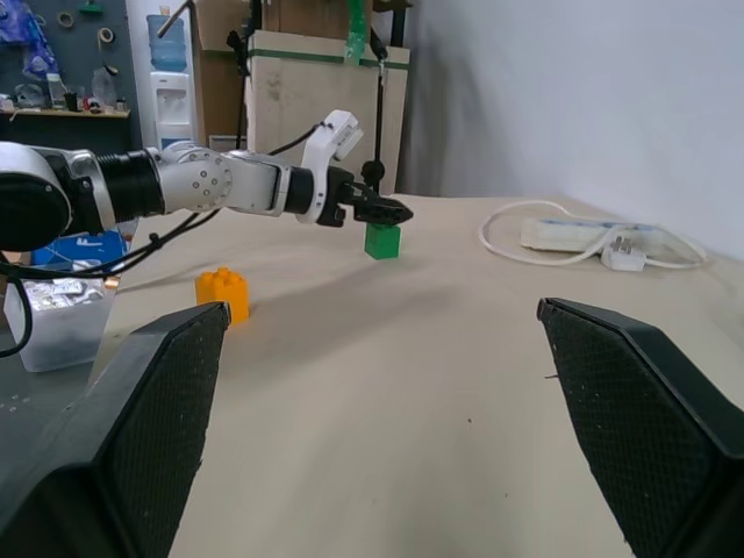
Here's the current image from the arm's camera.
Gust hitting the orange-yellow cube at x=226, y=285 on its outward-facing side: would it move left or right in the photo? right
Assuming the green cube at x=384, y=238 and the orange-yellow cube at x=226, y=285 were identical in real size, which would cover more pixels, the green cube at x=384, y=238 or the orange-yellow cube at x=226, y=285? the orange-yellow cube
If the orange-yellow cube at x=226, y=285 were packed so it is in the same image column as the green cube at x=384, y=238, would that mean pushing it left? no
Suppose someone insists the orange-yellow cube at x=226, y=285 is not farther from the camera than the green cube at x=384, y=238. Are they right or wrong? right
